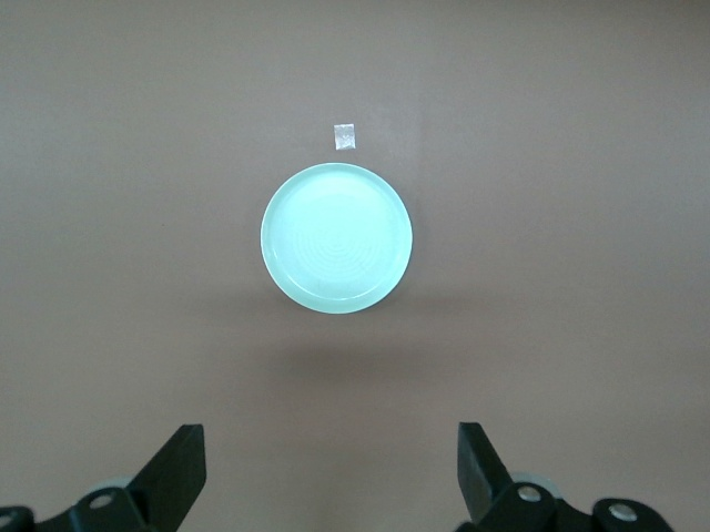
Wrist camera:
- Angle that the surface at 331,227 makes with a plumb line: 89°
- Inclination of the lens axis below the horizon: 82°
